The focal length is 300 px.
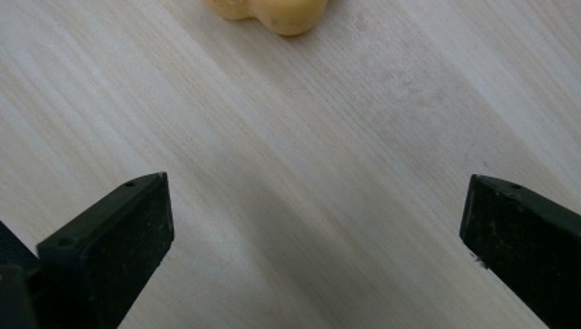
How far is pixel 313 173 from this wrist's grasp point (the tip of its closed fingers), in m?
0.02

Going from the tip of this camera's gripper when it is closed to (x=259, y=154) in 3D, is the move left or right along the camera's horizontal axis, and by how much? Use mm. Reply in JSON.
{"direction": "left", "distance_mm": 22}

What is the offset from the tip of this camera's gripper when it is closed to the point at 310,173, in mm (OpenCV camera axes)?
(0, -3, 17)

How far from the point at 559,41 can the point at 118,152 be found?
0.19 metres

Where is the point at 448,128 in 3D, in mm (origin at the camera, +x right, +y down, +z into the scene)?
(68, -15, 127)

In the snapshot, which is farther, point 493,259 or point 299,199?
point 299,199

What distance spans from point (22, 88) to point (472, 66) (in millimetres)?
194

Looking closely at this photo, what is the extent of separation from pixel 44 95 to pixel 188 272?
100 millimetres

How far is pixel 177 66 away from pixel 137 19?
0.03 meters

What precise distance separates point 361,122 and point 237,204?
64 mm

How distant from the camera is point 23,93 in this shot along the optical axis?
129mm

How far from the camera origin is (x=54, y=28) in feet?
0.42

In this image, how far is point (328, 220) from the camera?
0.428ft

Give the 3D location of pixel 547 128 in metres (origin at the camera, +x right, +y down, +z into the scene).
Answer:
(0.110, -0.015, 0.127)

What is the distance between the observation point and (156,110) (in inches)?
5.05

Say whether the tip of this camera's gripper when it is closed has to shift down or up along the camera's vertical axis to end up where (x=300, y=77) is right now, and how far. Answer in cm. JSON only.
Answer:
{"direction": "up", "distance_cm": 4.3}

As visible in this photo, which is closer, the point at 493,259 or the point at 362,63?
the point at 493,259

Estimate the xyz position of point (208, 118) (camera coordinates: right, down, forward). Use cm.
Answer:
(-3.5, -2.0, 12.8)

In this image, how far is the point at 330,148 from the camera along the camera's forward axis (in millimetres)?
128

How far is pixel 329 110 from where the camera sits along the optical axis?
127 mm

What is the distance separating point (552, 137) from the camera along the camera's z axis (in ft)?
0.42

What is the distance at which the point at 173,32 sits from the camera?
126 millimetres

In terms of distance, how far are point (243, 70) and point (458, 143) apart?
3.84 inches

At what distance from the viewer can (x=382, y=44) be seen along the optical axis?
12.6 centimetres

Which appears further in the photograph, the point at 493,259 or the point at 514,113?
the point at 514,113
